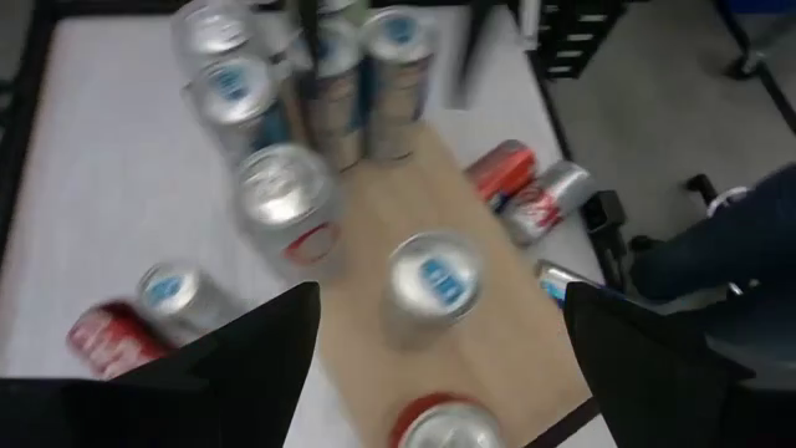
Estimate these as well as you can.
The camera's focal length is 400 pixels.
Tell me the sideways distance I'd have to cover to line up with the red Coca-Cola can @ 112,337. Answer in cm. Left by 28.7 centimeters.
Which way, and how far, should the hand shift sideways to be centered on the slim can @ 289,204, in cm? Left by 7.5 centimeters.
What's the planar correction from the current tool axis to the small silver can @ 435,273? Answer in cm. Right by 0.8 centimeters, down by 3.9 centimeters.
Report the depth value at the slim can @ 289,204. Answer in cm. Approx. 23.2 centimeters.
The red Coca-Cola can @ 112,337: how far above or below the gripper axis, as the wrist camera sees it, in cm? Down by 17.3 centimeters.
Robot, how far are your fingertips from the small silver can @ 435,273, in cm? Approx. 10.3 centimeters.
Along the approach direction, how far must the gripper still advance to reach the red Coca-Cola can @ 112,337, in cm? Approx. 22.4 centimeters.
